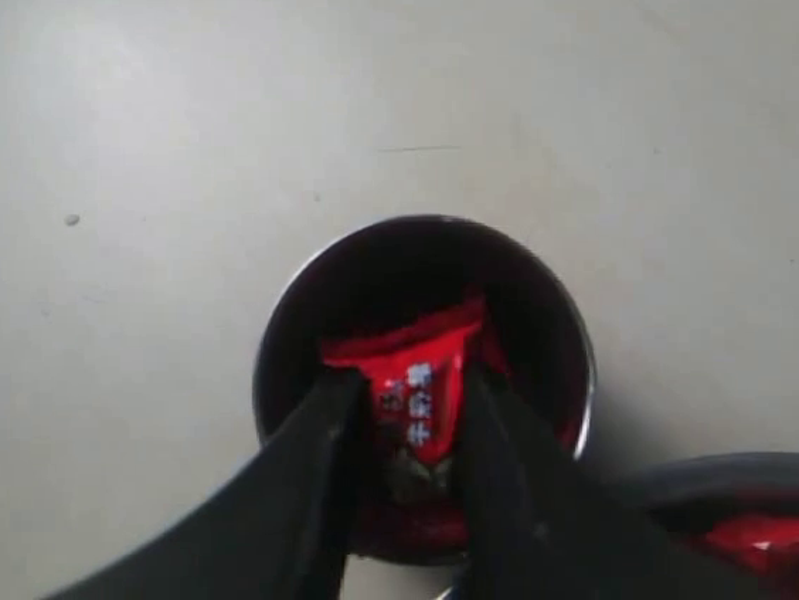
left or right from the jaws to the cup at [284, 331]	Left
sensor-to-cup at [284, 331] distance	14.7 cm
